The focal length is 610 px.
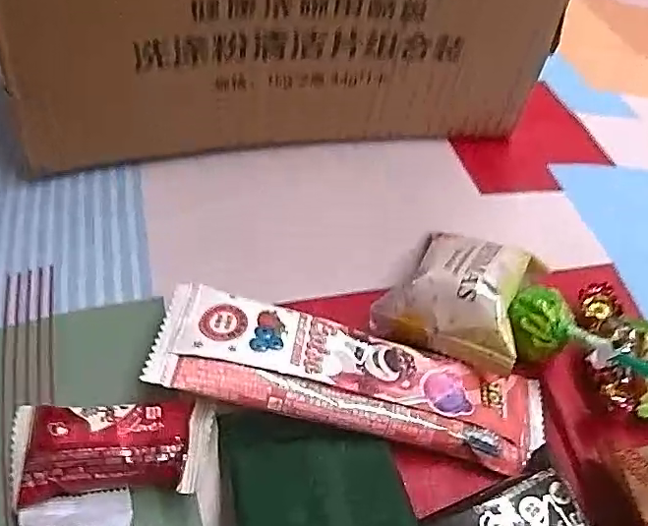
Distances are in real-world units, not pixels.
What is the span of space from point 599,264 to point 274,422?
0.160m

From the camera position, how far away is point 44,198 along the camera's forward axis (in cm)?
23.8

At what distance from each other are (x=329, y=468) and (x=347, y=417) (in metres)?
0.017

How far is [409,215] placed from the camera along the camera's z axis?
24.9cm

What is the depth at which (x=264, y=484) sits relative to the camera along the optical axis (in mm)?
150

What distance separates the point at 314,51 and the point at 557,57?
23.1 cm

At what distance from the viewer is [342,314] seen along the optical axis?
21.0 centimetres

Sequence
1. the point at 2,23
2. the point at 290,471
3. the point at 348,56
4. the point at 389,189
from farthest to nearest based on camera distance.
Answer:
the point at 389,189
the point at 348,56
the point at 2,23
the point at 290,471

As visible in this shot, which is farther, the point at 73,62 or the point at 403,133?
the point at 403,133

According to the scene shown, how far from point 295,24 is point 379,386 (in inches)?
5.44

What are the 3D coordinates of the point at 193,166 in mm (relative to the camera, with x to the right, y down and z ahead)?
(-56, -43, 256)

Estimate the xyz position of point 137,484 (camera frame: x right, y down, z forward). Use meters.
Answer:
(-0.052, 0.059, 0.153)

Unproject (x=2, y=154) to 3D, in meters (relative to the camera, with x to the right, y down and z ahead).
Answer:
(-0.150, -0.058, 0.256)

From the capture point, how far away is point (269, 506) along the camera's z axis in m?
0.143

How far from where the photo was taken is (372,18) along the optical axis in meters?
0.223

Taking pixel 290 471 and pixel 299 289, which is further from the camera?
pixel 299 289

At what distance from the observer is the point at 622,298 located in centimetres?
23.4

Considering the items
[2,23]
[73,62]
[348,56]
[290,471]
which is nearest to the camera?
[290,471]

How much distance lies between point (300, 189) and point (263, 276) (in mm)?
50

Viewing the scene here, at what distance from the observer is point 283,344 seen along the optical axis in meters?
0.176

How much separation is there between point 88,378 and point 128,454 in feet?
0.141

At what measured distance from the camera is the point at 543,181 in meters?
0.279
